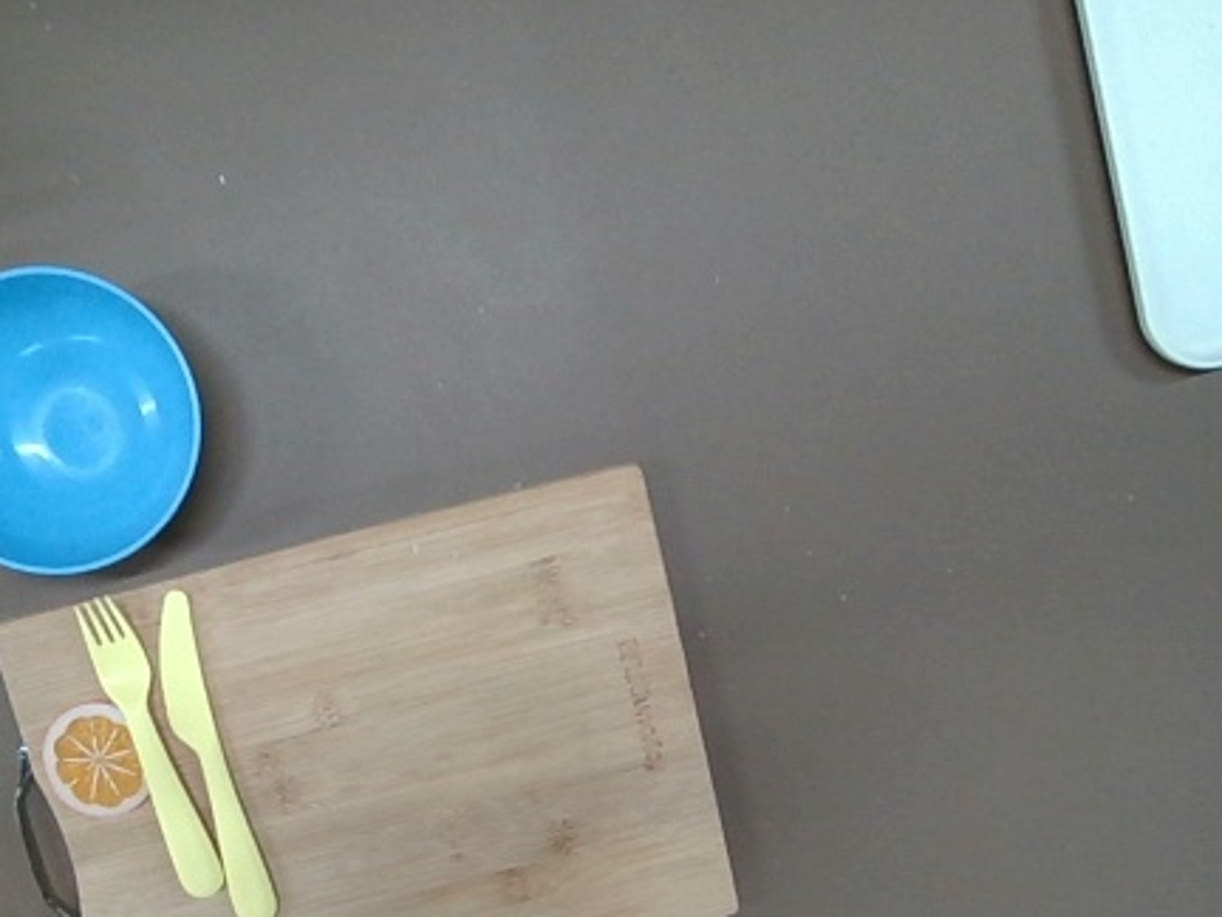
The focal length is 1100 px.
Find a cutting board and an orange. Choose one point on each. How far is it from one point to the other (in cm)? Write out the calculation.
Cutting board: at (454, 694), depth ≈ 54.4 cm
Orange: at (94, 771), depth ≈ 54.1 cm
Gap across the image ≈ 18.1 cm
Depth gap = 54.4 - 54.1 = 0.3 cm
Straight-line distance = √(gap across the image² + depth gap²) = √(18.1² + 0.3²) = 18.1 cm
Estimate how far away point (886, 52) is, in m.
0.522
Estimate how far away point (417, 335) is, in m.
0.534
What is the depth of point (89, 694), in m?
0.538
